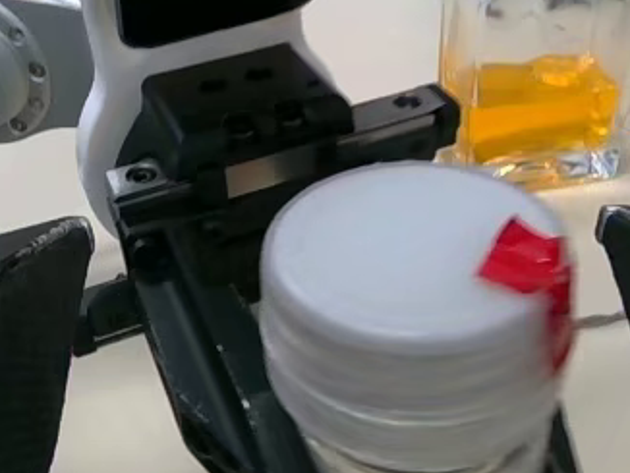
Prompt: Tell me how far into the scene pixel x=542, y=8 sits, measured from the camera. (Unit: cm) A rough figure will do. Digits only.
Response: 36

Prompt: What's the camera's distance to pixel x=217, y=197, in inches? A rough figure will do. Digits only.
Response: 6

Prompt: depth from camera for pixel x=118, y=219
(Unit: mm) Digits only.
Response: 143

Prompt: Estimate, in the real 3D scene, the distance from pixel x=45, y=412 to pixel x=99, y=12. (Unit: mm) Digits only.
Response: 88

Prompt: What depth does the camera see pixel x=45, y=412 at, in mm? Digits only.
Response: 81

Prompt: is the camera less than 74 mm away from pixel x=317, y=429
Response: nope

